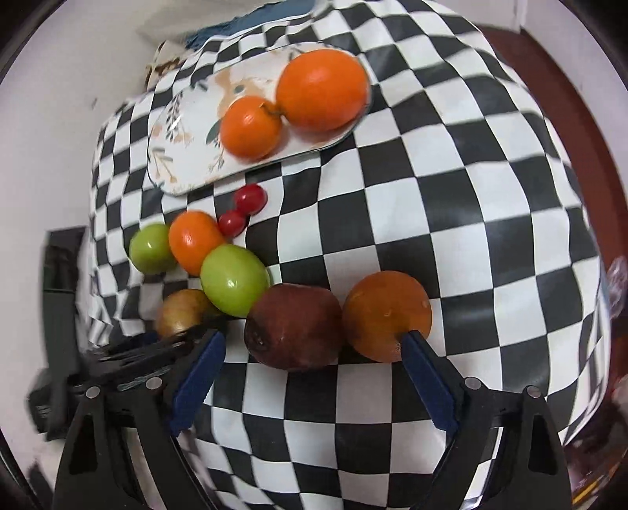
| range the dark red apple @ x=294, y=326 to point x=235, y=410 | 12.1 cm. |
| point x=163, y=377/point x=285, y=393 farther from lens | Point x=285, y=393. |
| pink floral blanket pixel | Pink floral blanket not found. |
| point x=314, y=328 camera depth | 14.0 cm. |
